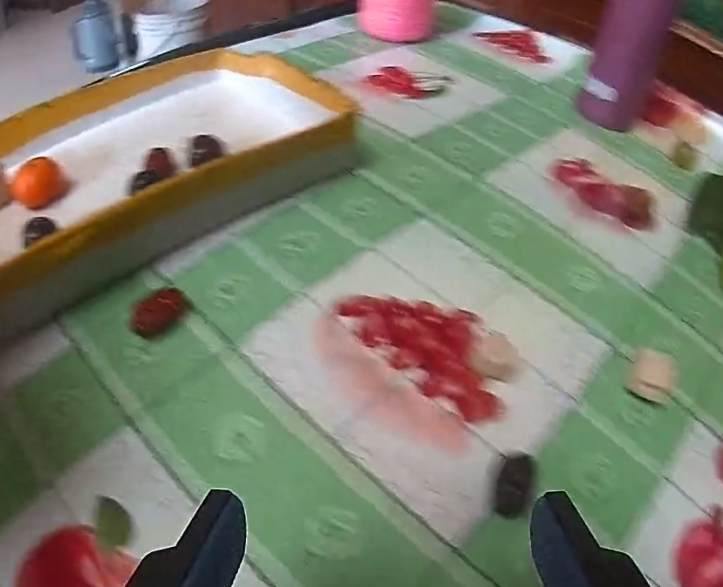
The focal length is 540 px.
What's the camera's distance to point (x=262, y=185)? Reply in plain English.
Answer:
It's roughly 29.6 cm from the lens.
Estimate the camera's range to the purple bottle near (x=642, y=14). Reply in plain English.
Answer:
35.7 cm.
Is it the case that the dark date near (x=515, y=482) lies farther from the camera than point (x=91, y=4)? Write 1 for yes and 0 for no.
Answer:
0
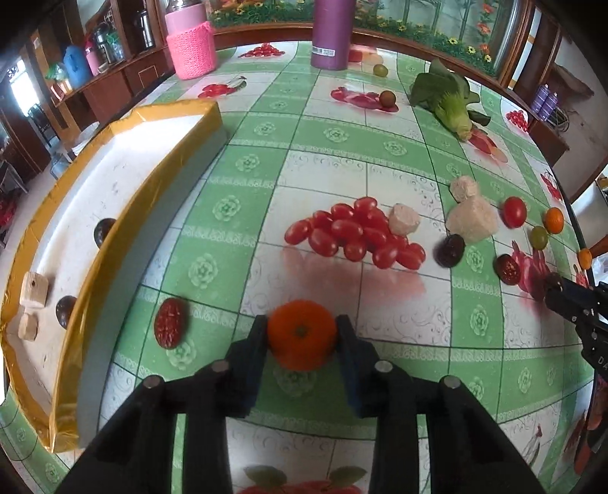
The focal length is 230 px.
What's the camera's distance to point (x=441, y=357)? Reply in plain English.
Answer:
It's roughly 11.8 cm from the lens.
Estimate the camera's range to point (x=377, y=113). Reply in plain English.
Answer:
22.0 cm.
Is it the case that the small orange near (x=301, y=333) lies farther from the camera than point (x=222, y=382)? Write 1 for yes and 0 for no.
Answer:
1
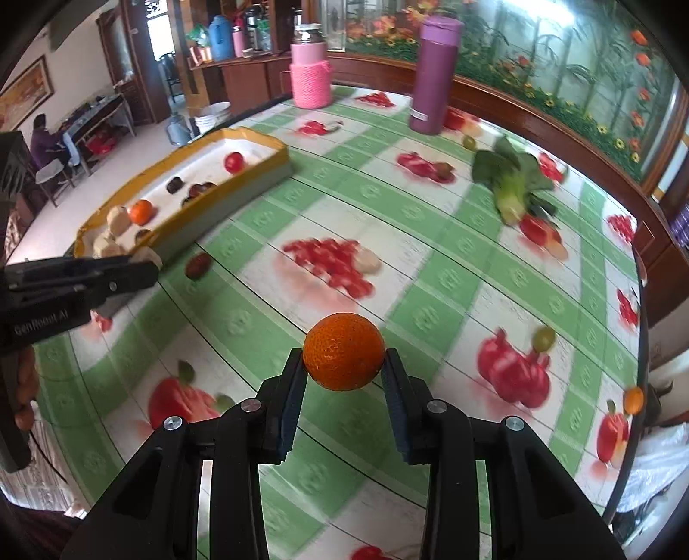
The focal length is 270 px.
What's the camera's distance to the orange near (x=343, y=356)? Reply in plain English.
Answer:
It's roughly 9.9 cm from the lens.
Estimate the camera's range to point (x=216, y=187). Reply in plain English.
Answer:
23.1 cm.
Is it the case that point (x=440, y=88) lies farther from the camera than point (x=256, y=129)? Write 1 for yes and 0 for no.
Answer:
0
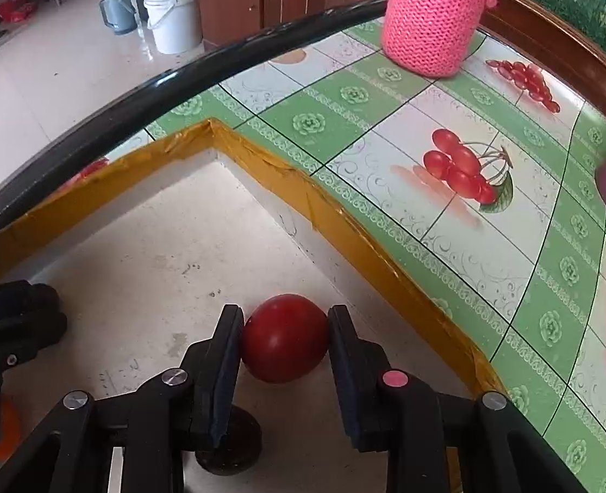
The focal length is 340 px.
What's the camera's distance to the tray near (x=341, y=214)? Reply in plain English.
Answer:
It's roughly 11.5 cm from the lens.
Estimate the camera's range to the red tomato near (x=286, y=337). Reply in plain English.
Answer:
10.1 cm.
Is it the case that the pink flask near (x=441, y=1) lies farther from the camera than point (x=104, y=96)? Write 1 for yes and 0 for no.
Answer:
0
